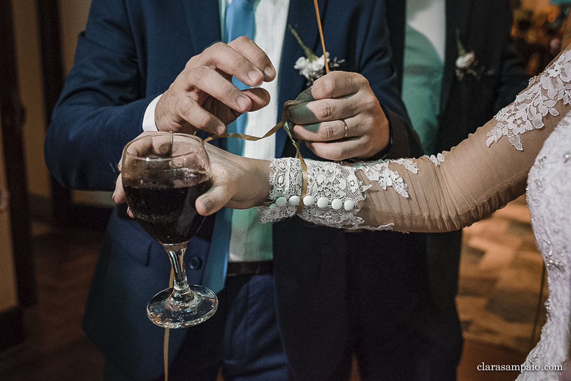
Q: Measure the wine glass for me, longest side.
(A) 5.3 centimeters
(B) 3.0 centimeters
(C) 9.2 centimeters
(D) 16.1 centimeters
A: (D)
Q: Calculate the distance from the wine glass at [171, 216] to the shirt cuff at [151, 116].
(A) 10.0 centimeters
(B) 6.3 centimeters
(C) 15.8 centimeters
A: (C)
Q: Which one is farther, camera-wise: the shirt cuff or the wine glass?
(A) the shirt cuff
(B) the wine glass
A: (A)
